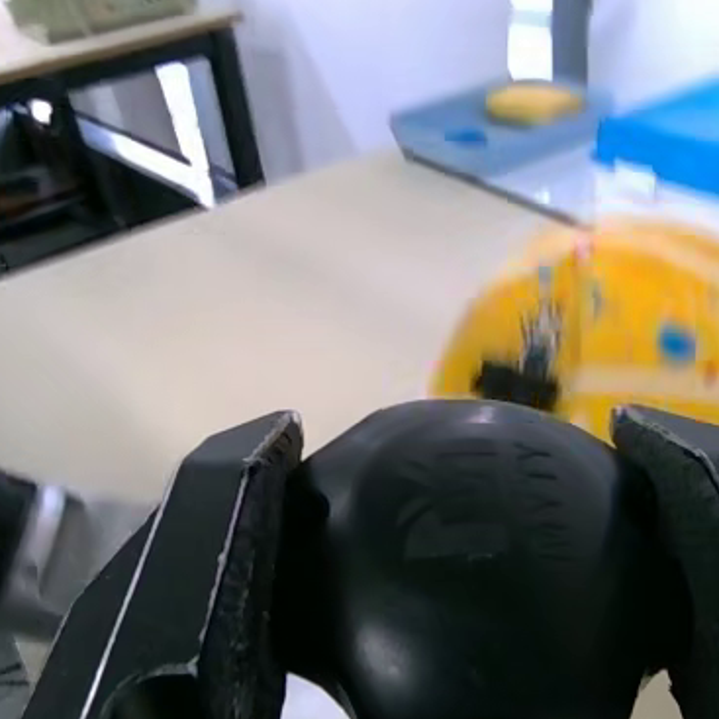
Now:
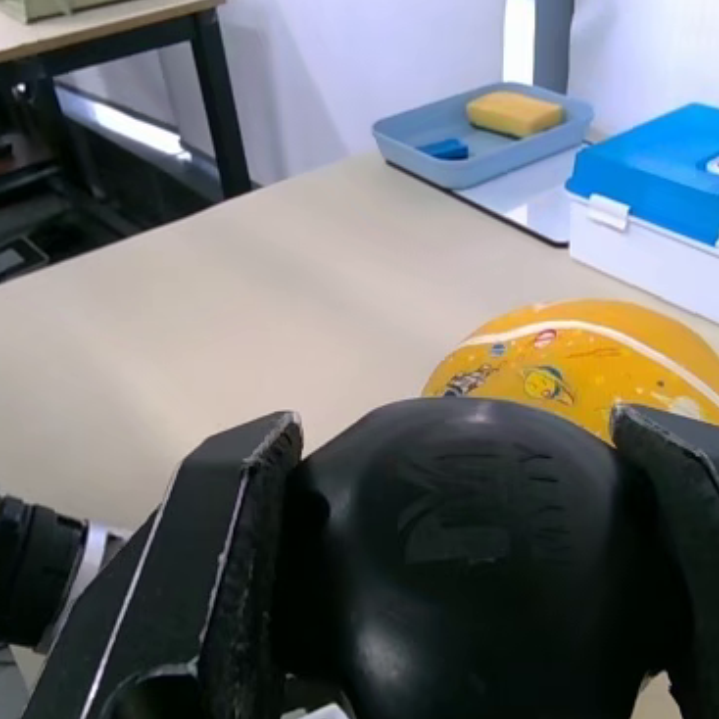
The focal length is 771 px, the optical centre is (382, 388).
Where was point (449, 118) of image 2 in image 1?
[468, 109]
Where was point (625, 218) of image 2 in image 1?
[653, 185]
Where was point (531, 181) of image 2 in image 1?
[554, 168]
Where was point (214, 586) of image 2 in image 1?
on the gripper
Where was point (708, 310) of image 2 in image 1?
out of view
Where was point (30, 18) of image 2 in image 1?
[52, 40]
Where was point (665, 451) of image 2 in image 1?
on the gripper
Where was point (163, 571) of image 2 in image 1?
on the gripper
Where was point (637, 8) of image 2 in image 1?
out of view
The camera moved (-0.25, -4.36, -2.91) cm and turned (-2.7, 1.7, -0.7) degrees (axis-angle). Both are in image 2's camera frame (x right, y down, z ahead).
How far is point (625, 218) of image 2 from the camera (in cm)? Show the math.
Same point in image 1: (653, 185)
Lens distortion: small
Corrected for the turn = (653, 185) rotated by (2.7, -1.7, 0.7) degrees = (634, 151)
Shift in y = 151 − 218 = -67 px
Pixels from centre = 151 − 388 = -237 px
Depth = (focal length × move down − pixels from centre × move ahead) / shift = (771 × (-4.36) − (-237) × (-2.91)) / (-67) = (-3361.56 − 689.67) / (-67) = -4051.23 / (-67) = 60.5 cm
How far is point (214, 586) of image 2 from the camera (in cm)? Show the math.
Same point in image 1: it moves with the camera, so can't triangulate
Depth by eye ≈ 6.2 cm
